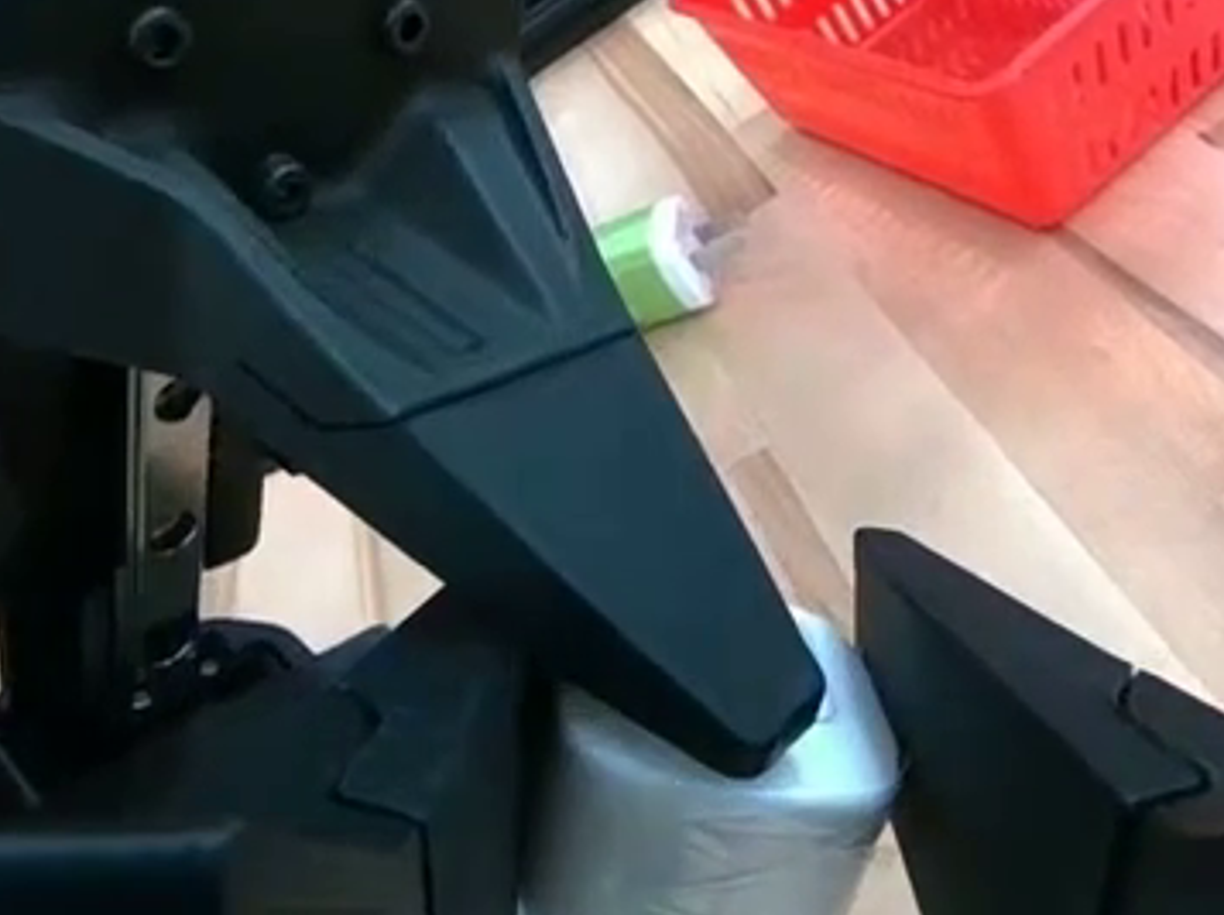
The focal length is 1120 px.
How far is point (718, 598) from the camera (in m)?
0.085
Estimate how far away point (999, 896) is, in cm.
7.4
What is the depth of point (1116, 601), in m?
0.212
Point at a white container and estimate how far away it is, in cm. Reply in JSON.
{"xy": [704, 807], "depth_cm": 8.3}
